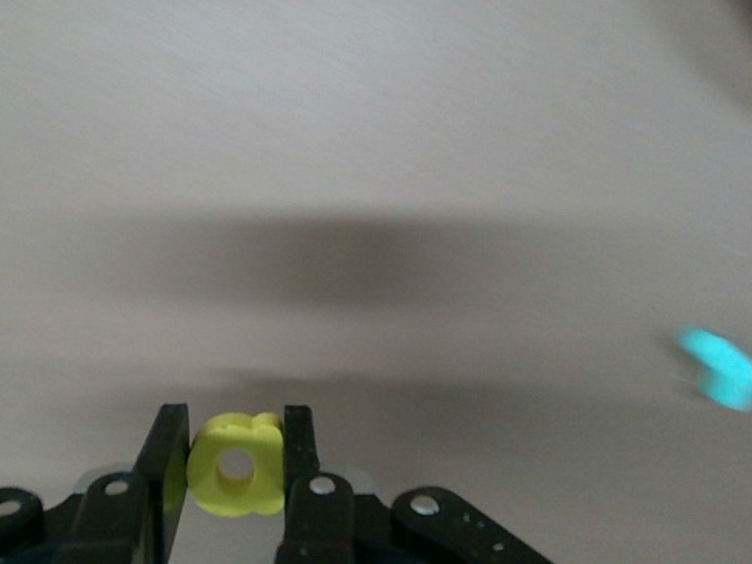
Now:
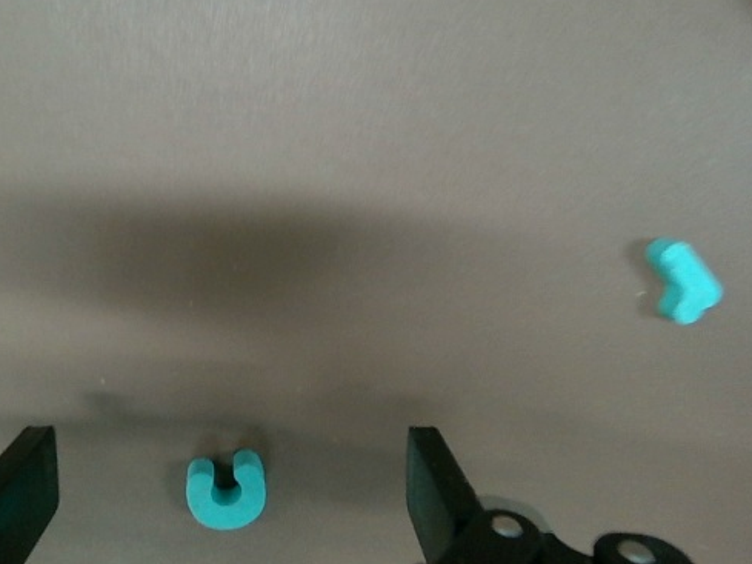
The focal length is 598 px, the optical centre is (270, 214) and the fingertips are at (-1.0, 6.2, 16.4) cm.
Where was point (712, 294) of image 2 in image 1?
out of view
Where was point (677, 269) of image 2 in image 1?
[709, 356]
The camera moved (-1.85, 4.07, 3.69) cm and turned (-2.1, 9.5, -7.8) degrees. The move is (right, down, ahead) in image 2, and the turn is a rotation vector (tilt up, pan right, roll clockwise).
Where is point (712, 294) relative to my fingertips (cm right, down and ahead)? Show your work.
In image 1: out of view, so can't triangulate
Estimated depth ≈ 18.2 cm
Right of the camera ≈ 13.6 cm
Down from the camera ≈ 2.5 cm
From the fingertips = (right, down, depth) − fingertips = (13.6, 2.5, 18.2) − (-1.0, 6.2, 16.4) = (14.6, -3.7, 1.8) cm
Would the fingertips close on that exact spot? no
